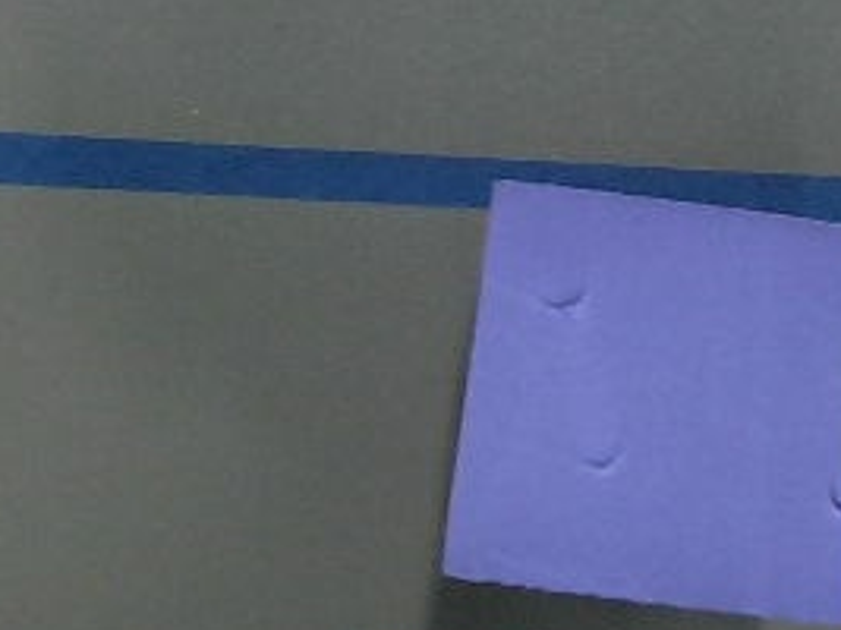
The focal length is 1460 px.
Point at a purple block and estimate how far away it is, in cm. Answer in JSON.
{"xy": [669, 401], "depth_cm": 21.8}
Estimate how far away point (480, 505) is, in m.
0.216
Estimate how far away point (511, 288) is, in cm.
21.9
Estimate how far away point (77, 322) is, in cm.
27.9
